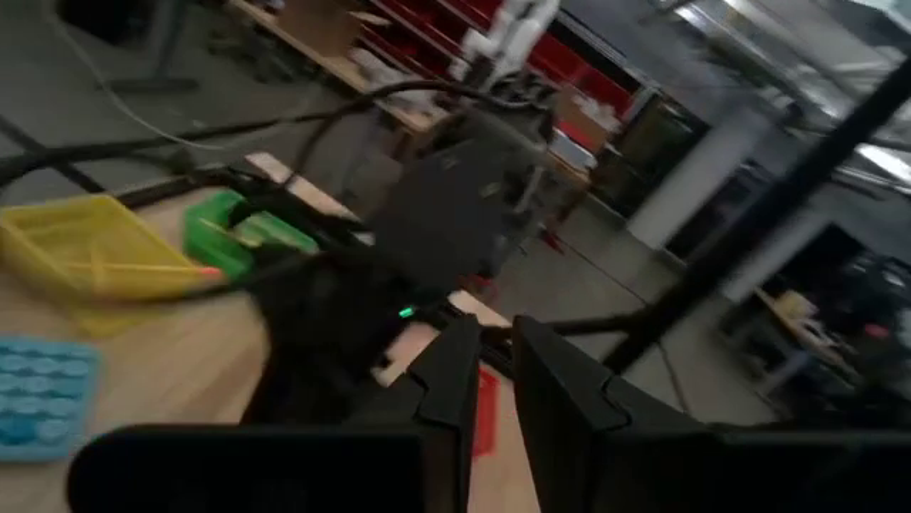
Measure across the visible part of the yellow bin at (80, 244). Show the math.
True size ≈ 12.6 cm
Edge pixels: (57, 300), (129, 211)
Size in the image = sqrt((129 - 57)^2 + (300 - 211)^2) = 114 px
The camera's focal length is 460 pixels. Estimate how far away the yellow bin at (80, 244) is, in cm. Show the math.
Distance = focal length * true size / size in the image = 460 * 12.6 / 114 = 50.8 cm
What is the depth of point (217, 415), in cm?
46.3
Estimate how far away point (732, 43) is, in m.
4.260
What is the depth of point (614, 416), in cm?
6.1
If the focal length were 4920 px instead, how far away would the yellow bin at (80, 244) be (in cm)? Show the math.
Distance = focal length * true size / size in the image = 4920 * 12.6 / 114 = 543.8 cm
